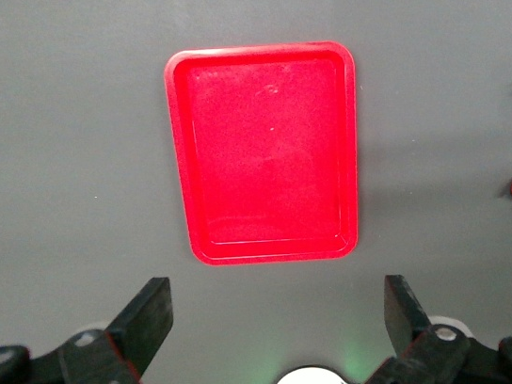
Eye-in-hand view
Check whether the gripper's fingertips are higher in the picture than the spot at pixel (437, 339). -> Yes.
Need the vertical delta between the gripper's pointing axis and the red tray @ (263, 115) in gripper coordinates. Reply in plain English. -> A correction of 0.098 m up.
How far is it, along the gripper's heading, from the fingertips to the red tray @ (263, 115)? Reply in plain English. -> 0.395 m in the pointing direction.
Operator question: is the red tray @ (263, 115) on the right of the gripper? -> no
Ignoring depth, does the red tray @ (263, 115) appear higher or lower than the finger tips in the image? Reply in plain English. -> The red tray @ (263, 115) is higher in the image.
